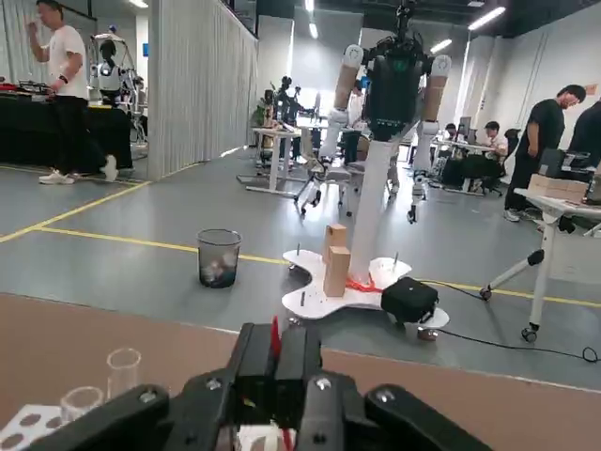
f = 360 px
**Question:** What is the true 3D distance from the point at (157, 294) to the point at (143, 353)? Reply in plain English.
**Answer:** Close to 1.68 metres.

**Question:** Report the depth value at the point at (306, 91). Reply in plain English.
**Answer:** About 6.95 metres.

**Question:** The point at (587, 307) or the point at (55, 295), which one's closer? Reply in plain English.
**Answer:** The point at (55, 295) sits closer.

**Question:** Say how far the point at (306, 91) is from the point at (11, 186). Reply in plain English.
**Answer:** Approximately 5.03 metres.

